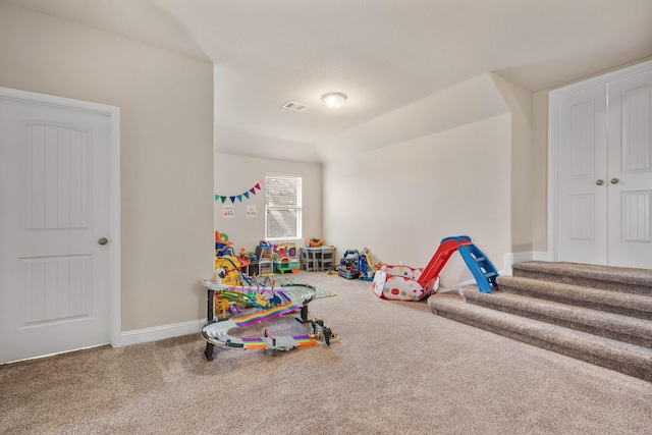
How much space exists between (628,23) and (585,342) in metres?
2.67

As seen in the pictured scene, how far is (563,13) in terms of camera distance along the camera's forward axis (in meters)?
2.38

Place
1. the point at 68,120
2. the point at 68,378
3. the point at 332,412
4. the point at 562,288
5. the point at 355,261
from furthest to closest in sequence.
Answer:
the point at 355,261
the point at 562,288
the point at 68,120
the point at 68,378
the point at 332,412

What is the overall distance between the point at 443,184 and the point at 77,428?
4459 mm

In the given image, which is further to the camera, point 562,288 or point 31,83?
point 562,288

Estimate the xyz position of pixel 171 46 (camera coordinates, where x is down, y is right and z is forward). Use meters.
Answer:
(-1.59, -1.44, 2.79)

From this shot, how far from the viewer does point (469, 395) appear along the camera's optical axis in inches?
74.5

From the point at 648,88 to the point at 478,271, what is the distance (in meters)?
2.52

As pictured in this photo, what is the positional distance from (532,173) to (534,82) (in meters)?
1.11

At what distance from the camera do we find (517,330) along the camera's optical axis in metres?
2.75

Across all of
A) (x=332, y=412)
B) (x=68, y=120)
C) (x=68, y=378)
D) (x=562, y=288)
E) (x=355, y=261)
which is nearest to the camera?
(x=332, y=412)

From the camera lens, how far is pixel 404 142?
5016mm

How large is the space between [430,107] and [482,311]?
106 inches

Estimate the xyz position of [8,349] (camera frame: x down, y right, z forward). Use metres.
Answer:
(1.02, -2.44, 2.30)

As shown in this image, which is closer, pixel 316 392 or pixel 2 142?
pixel 316 392

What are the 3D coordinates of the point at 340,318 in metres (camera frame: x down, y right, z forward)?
(1.14, 0.17, 3.39)

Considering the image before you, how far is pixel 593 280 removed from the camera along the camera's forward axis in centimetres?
299

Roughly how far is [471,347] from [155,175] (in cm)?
322

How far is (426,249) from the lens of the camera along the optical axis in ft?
15.4

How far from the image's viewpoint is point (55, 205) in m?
2.46

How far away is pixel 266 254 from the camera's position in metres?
6.09

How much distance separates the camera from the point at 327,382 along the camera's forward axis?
2.04m

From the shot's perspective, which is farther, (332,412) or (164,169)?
(164,169)
